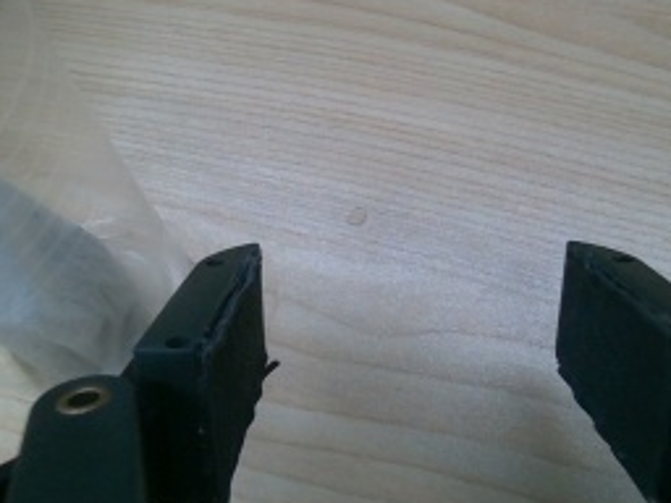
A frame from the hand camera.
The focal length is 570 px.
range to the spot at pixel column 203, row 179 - 16 centimeters
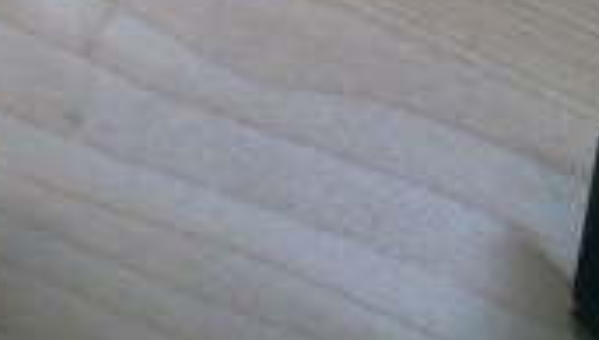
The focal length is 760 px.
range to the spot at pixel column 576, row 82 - 12 centimeters
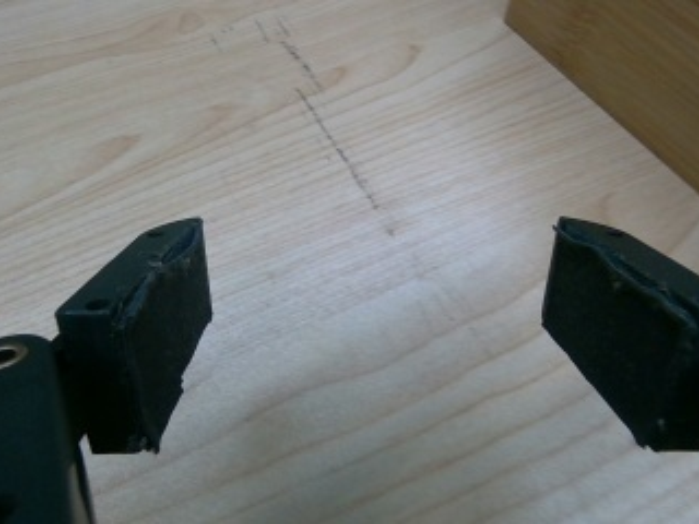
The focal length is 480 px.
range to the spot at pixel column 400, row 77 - 19 centimeters
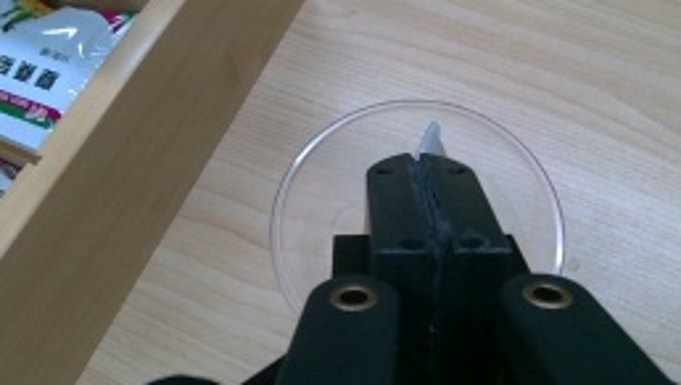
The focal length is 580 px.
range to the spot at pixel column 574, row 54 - 26 centimeters
